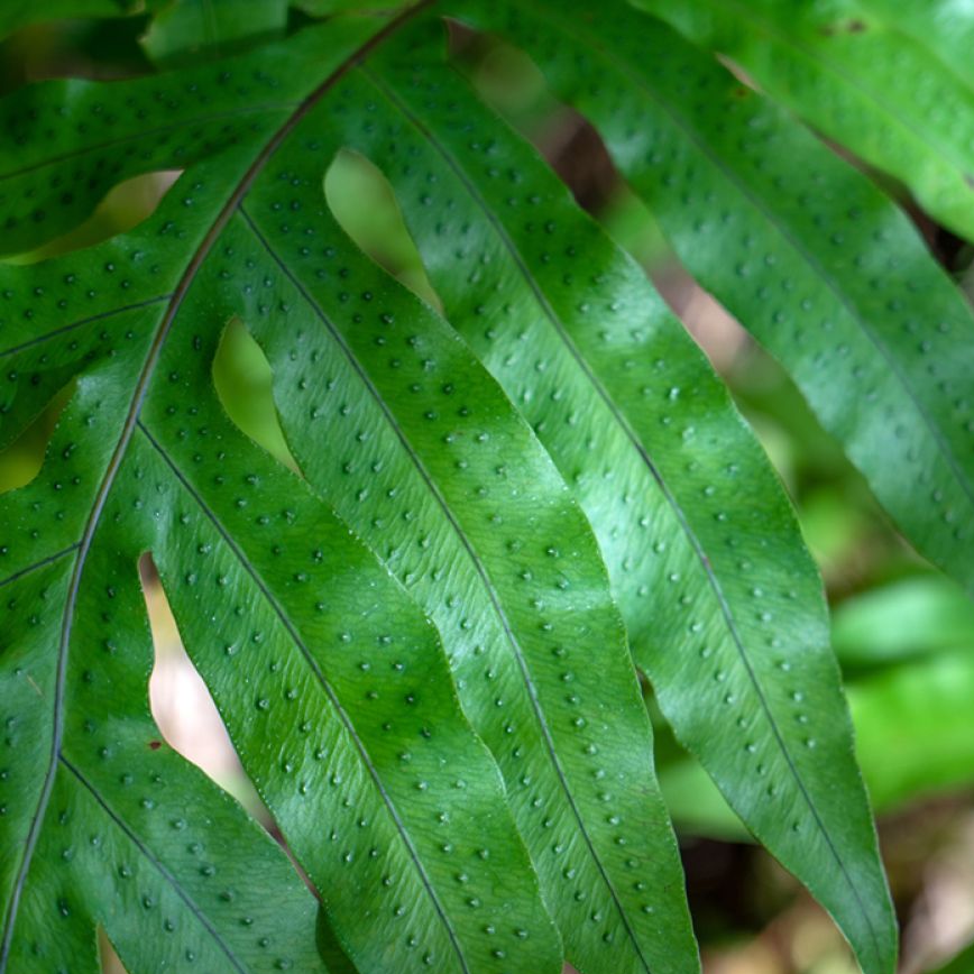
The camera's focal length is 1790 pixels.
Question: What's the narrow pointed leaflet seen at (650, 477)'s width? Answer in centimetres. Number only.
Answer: 2.7

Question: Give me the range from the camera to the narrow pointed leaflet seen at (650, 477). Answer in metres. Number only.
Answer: 0.272

